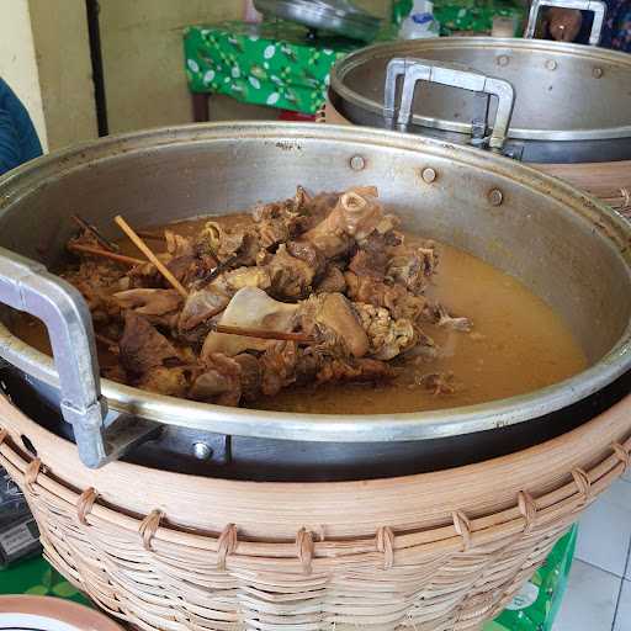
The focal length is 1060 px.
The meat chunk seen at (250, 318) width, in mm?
That'd be about 55 mm.
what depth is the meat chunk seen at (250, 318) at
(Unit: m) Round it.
I'd say 0.94 m.
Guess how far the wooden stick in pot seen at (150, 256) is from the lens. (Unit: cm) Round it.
105 cm.
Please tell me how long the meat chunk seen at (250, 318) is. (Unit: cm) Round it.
Roughly 9 cm.
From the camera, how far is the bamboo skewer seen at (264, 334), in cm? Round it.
Roughly 92 cm from the viewpoint.
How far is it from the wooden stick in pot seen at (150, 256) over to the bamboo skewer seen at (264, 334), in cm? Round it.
That's roughly 19 cm.
